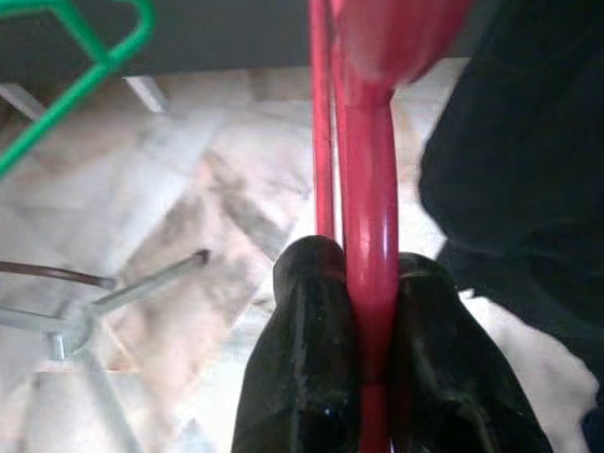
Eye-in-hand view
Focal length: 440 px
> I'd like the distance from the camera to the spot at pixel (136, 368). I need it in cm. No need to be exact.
88
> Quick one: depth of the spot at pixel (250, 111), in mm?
1078
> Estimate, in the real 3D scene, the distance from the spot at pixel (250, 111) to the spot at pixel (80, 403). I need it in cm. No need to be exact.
73
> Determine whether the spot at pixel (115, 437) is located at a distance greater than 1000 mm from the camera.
no
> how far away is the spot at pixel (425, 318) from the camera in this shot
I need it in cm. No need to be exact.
7
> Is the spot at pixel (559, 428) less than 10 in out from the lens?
no
